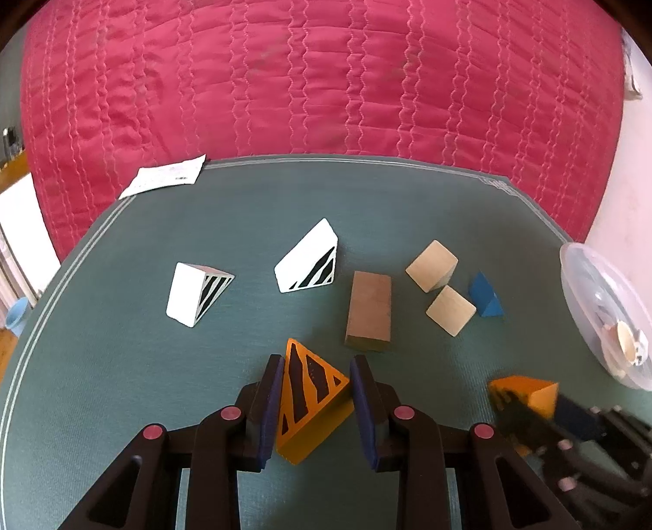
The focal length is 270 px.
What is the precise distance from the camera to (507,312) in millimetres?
195

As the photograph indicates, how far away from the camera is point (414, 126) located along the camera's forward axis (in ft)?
1.453

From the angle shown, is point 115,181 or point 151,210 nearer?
point 151,210

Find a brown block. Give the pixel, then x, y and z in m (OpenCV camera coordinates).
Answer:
(369, 311), at (0.029, 0.030, 0.173)

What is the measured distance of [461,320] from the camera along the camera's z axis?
174 millimetres

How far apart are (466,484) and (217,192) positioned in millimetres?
380

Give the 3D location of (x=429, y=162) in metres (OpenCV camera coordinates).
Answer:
(0.208, -0.210, 0.486)

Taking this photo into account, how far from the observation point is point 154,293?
0.637 feet

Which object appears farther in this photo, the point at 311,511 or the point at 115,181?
the point at 115,181

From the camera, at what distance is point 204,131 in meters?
0.414

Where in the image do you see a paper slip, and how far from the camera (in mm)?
[164,176], 381 mm

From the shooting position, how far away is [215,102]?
386 millimetres

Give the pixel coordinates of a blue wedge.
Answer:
(486, 298)

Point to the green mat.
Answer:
(232, 230)

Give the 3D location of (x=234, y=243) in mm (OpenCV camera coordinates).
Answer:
(-88, -22, 248)

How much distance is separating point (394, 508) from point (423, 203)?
33.4cm

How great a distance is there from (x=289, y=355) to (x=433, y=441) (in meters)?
0.078

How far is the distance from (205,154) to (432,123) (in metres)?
0.430

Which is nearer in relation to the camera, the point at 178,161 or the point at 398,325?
the point at 398,325

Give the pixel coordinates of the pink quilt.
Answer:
(319, 74)

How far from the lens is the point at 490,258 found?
25.4cm

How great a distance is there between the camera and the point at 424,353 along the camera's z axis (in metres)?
0.164
